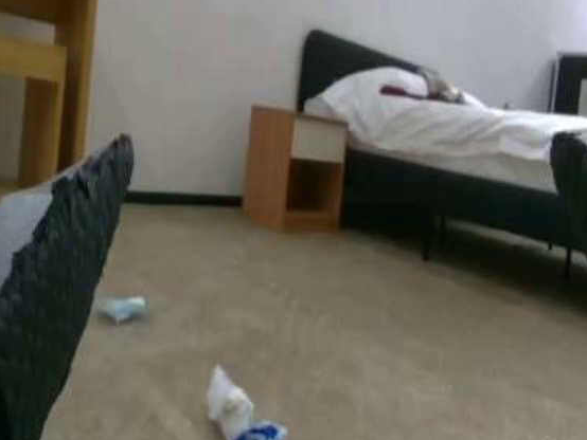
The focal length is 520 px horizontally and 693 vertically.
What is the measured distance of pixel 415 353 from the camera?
126.9 cm

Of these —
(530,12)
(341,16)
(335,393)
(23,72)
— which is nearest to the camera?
(335,393)

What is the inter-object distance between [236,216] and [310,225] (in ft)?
1.232

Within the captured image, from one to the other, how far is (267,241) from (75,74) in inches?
34.14

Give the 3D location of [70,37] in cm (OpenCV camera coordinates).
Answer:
(-79.2, -49.2, 181.2)

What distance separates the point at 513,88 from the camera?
454.5cm

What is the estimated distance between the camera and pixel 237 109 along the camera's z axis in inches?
104.93

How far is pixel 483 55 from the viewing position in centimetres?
417.1

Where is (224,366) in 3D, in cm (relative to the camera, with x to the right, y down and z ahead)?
(-13.6, 21.6, 105.4)

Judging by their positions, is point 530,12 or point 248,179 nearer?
point 248,179

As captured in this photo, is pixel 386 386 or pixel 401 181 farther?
pixel 401 181

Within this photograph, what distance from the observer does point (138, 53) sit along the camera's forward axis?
228.4 centimetres

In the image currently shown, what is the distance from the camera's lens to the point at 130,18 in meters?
2.242

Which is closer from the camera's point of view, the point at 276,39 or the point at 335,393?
the point at 335,393

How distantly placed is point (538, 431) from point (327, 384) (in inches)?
16.12

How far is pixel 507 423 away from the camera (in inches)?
40.05

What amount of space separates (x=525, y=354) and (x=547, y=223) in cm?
66.6

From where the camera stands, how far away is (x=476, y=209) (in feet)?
6.953

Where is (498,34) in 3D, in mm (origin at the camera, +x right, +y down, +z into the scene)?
(1767, -1201, 4281)

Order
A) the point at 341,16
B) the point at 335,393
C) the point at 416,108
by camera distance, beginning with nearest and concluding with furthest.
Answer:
1. the point at 335,393
2. the point at 416,108
3. the point at 341,16

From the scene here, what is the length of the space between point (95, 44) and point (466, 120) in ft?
5.259

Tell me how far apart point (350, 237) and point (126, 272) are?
49.59 inches

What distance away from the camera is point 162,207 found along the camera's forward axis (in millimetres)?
2422
